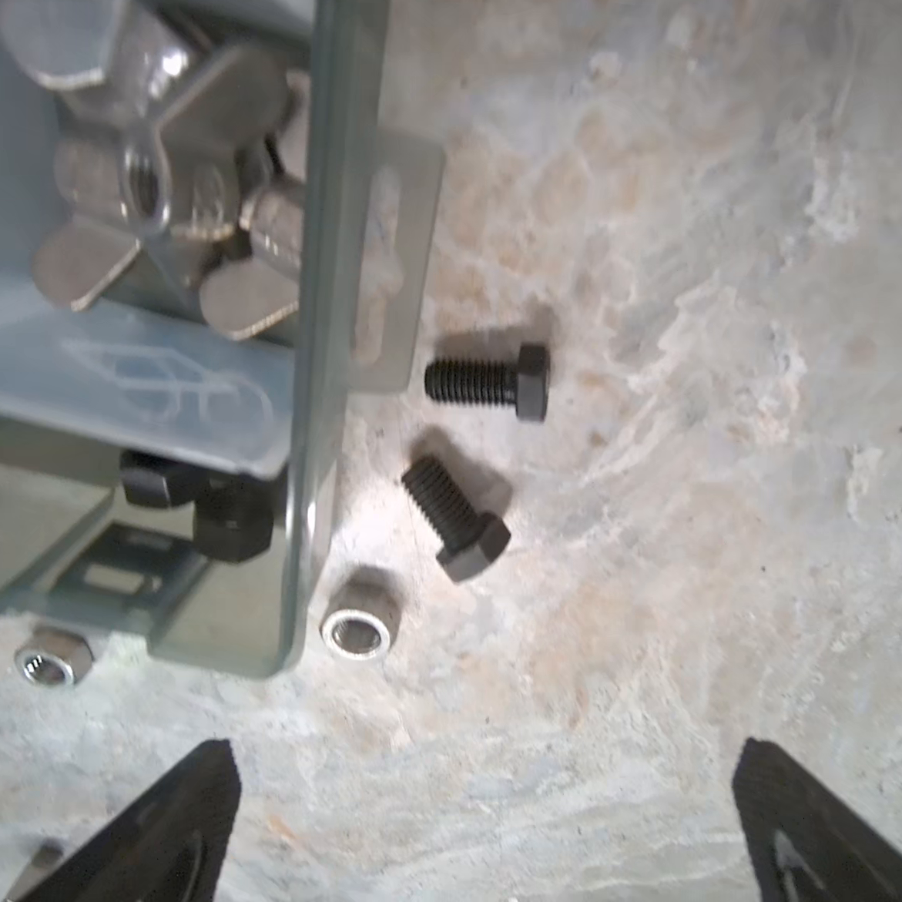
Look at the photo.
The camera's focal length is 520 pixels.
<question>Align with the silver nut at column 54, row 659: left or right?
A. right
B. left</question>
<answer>B</answer>
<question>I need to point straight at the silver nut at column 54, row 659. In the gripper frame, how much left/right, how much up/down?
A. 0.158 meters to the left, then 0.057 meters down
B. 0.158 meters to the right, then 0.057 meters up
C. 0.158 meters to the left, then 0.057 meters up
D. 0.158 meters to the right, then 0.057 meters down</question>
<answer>A</answer>
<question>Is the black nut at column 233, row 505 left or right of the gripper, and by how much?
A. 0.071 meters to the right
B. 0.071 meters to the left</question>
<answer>B</answer>
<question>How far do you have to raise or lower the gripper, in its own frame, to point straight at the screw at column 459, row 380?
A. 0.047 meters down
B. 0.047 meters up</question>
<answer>B</answer>
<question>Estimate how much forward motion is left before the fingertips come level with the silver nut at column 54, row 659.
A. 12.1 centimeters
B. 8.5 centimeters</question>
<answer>B</answer>
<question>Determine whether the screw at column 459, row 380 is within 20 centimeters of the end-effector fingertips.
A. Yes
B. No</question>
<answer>A</answer>
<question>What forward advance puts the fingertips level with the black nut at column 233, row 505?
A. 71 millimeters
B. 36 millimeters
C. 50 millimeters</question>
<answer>A</answer>
